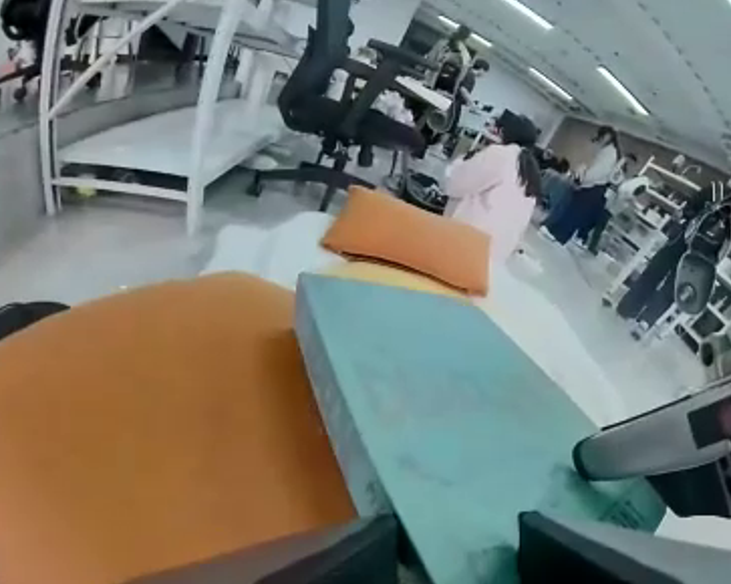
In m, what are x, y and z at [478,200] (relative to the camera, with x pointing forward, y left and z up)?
(1.483, -0.541, 0.482)

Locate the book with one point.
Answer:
(437, 397)

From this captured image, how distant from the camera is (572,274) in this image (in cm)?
244.6

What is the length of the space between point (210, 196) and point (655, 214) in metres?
5.70

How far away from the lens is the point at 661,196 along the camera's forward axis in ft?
11.58

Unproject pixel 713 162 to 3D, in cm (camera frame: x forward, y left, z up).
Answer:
(282.8, -510.8, 256.0)

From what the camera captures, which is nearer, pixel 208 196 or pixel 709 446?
pixel 709 446

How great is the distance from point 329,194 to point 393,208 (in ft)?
2.31

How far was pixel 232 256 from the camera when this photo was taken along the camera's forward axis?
53.1cm

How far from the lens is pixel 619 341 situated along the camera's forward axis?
1.63 meters

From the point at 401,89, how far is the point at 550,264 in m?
1.79

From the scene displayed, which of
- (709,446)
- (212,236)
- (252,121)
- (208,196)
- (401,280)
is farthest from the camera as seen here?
(252,121)

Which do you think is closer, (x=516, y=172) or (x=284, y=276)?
(x=284, y=276)

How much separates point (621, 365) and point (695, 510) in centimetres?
176.5

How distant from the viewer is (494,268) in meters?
0.82

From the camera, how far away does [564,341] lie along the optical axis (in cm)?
64.0

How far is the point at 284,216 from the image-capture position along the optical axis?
133.0cm

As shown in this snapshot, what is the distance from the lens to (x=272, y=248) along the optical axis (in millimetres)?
612
